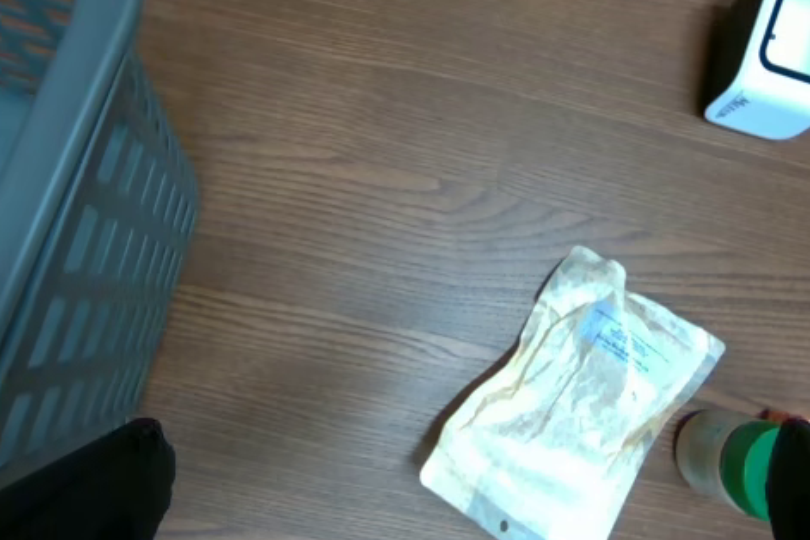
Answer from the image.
You point straight at the basket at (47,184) after moving 11 centimetres to the left and 2 centimetres up.
The distance separating the beige pouch from the fingertips is 34 centimetres.
The scene depth at the basket is 16 centimetres.
